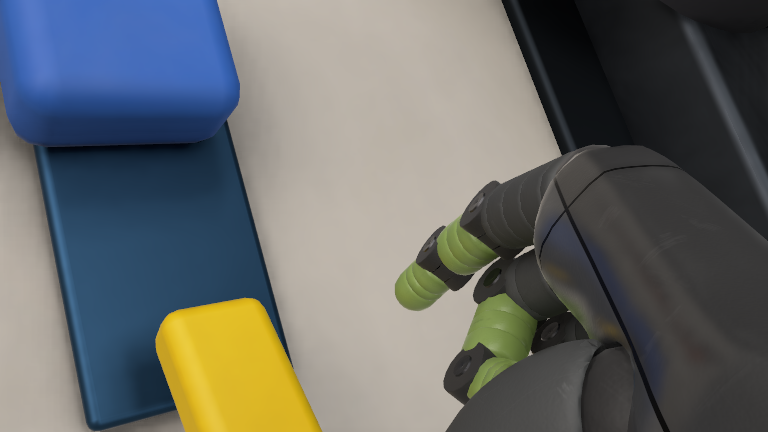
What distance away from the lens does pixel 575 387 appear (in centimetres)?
9.5

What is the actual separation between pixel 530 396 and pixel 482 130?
0.323 m

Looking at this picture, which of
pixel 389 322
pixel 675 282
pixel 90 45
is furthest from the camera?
pixel 389 322

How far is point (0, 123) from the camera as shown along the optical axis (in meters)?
0.255

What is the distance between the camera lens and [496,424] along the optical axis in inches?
3.95

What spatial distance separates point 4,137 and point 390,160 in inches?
7.00

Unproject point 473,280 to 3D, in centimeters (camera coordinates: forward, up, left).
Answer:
(36.0, -3.4, -4.7)

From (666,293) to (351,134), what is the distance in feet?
0.877

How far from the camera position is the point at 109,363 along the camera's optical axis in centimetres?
23.8

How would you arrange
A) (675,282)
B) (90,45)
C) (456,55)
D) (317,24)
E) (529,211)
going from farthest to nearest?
(456,55)
(317,24)
(90,45)
(529,211)
(675,282)

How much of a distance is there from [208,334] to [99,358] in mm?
55

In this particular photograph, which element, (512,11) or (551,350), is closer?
(551,350)

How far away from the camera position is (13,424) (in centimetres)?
22.2

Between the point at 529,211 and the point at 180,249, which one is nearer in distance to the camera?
the point at 529,211

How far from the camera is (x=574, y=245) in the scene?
0.117m

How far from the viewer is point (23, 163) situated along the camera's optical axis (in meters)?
0.254

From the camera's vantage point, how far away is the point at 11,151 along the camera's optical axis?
254 mm

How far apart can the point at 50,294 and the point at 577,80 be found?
0.358 meters

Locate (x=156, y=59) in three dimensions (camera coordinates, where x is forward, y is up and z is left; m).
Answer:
(0.244, 0.056, 0.081)

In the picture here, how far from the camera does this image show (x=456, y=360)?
173 millimetres

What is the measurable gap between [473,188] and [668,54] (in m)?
0.179

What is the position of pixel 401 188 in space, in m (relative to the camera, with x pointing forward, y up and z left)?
(0.355, 0.014, -0.009)
